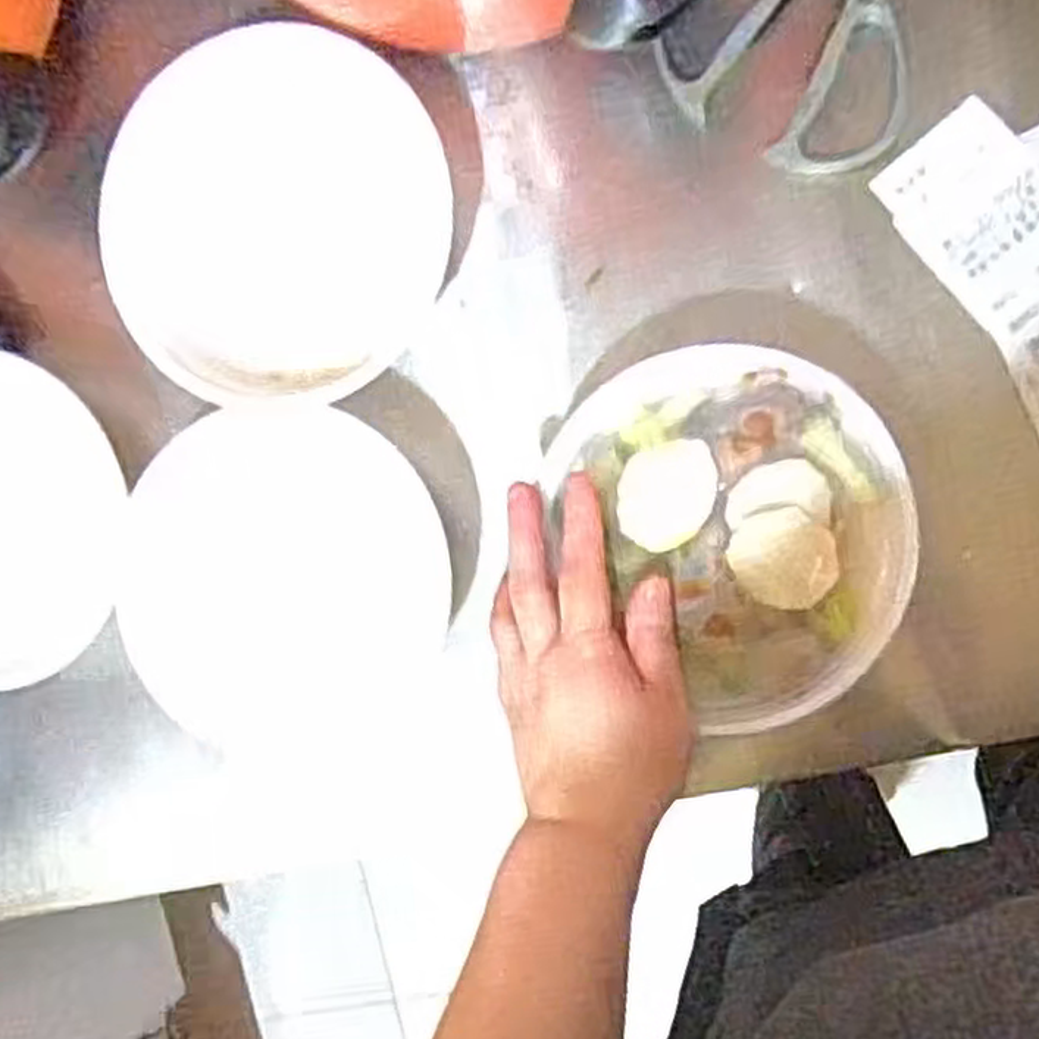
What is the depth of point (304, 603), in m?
0.495
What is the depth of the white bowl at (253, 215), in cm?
49.2
